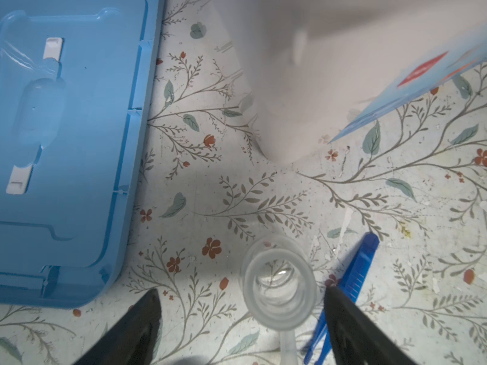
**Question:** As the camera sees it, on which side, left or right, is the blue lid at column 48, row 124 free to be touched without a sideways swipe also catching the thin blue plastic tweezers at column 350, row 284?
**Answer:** Left

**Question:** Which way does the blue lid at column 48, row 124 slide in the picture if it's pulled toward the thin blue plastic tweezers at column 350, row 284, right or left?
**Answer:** Right

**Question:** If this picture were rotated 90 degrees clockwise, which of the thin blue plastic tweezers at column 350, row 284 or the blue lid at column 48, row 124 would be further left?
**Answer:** The thin blue plastic tweezers

